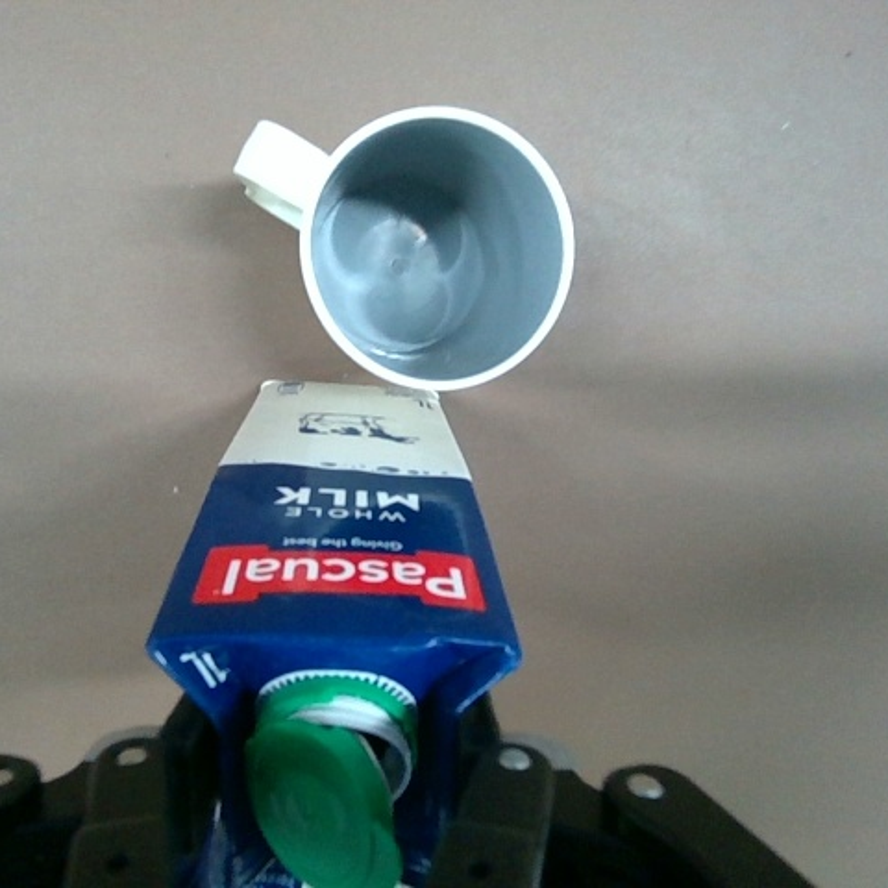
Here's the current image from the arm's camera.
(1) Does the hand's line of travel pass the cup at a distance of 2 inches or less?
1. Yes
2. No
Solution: 2
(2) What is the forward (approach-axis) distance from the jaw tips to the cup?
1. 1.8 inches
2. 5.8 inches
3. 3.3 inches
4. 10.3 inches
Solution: 2
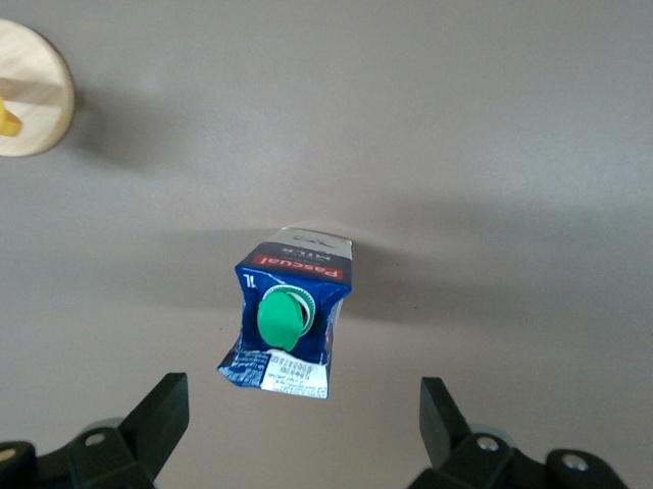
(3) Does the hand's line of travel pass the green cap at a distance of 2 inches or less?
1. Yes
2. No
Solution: 1
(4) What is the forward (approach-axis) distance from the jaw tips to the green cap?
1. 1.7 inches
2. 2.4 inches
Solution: 2
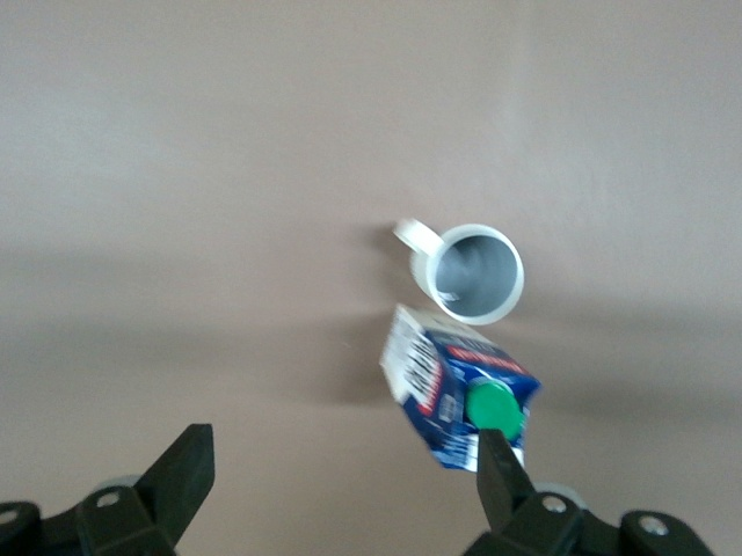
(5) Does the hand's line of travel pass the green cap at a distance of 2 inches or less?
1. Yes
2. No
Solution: 2
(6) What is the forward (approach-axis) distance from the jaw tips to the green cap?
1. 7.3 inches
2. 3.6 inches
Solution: 2
